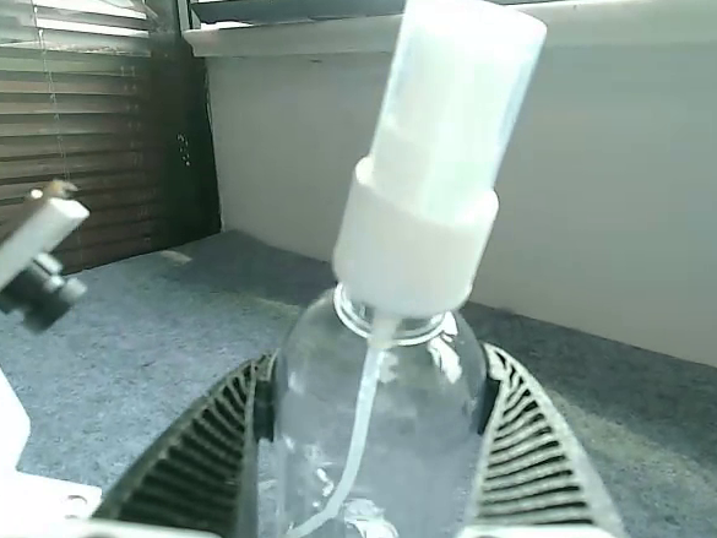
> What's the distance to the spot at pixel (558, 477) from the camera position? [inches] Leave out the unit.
3.4
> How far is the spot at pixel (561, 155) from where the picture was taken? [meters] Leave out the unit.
0.453
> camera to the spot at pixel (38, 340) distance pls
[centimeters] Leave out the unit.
50.0
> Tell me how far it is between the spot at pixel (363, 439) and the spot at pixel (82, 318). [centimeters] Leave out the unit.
51.0
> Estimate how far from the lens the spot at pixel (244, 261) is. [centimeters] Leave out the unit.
67.3
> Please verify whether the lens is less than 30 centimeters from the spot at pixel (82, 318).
nope
